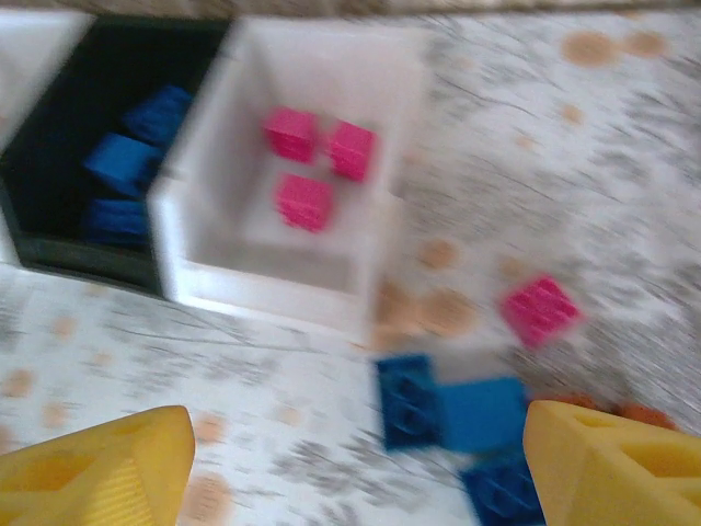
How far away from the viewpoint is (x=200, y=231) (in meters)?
0.25

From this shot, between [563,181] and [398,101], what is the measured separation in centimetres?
13.2

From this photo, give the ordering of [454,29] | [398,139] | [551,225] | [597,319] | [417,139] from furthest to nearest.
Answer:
[454,29] > [417,139] > [551,225] > [597,319] > [398,139]

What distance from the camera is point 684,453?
69 millimetres

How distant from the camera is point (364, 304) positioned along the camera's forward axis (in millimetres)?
218

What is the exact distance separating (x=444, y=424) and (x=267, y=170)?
0.21m

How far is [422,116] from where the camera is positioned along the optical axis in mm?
323

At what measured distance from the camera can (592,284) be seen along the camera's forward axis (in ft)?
0.83

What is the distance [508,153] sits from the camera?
0.983ft

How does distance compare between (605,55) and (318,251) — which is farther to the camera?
(605,55)

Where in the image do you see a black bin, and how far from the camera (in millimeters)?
[110,82], 312 millimeters

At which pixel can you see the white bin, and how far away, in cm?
(274, 269), 28.5 cm

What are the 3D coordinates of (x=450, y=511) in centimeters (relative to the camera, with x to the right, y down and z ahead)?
(5.0, 12.7, 21.7)

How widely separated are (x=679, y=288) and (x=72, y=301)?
0.39 m

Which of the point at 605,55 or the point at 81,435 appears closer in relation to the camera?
the point at 81,435

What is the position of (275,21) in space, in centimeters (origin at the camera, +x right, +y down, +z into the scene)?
(-5.0, -15.5, 27.2)

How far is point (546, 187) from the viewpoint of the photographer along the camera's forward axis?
0.934 feet

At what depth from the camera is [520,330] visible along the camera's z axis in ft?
0.78

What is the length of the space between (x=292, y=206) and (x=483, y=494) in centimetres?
18.9
